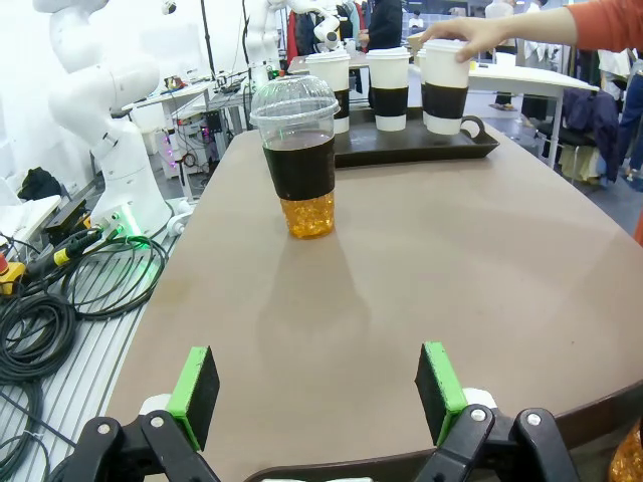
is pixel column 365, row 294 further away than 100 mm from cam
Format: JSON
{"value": true}
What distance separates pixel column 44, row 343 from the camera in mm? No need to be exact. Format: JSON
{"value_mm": 476}
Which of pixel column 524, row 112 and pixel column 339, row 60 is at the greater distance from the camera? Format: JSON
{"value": "pixel column 524, row 112"}
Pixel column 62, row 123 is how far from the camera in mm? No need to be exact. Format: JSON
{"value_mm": 545}
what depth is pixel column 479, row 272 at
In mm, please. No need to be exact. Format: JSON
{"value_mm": 341}
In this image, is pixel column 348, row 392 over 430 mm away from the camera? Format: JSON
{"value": false}
